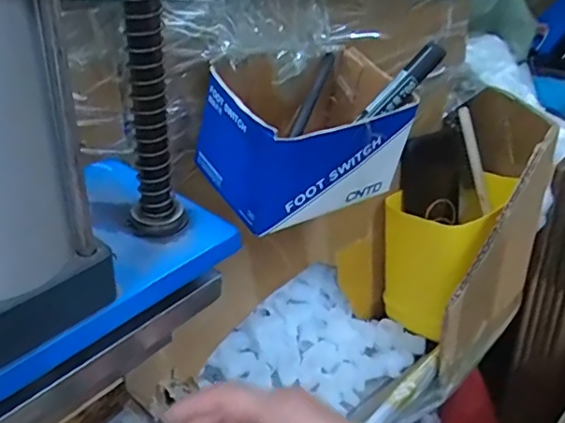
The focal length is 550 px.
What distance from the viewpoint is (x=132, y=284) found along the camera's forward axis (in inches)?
10.69

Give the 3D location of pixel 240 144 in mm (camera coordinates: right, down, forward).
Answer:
(-24, -39, 320)

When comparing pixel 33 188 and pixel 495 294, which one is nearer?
pixel 33 188

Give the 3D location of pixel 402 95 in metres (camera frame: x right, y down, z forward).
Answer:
(0.077, -0.074, 0.349)

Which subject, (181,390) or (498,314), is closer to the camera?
(181,390)

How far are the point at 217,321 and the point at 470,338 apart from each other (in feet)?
0.736

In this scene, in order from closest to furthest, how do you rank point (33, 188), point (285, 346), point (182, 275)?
point (33, 188) → point (182, 275) → point (285, 346)

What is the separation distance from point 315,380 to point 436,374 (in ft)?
0.352

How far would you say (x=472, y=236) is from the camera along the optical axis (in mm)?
470

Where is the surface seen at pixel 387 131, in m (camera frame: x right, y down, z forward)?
(0.066, -0.050, 0.343)

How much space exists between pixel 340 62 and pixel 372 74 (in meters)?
0.028

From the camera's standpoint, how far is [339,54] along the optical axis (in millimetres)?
393

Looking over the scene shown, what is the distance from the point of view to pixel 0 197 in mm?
205

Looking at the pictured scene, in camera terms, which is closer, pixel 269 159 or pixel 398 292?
pixel 269 159

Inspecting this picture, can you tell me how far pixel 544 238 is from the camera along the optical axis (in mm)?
790

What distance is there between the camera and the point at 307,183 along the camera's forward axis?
33.0 centimetres

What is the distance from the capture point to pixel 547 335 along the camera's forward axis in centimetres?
86.5

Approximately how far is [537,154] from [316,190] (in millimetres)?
241

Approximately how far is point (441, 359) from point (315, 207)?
22.5 centimetres

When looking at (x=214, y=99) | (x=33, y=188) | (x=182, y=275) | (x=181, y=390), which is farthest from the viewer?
(x=181, y=390)

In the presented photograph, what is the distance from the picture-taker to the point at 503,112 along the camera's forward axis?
570mm

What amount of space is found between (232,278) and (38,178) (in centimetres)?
26.9

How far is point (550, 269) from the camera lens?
0.816 meters
